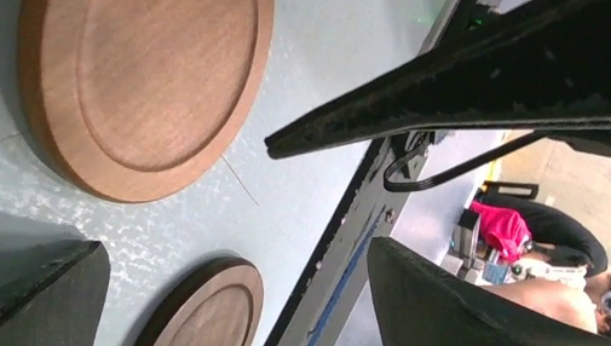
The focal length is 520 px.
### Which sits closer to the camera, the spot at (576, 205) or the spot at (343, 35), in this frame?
The spot at (343, 35) is nearer.

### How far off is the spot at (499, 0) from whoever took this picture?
Roughly 0.450 meters from the viewpoint.

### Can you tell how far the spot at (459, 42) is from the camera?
Around 0.072 meters.

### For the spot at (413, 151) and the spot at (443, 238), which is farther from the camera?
My answer is the spot at (443, 238).

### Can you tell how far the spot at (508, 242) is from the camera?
2.306 meters or so.

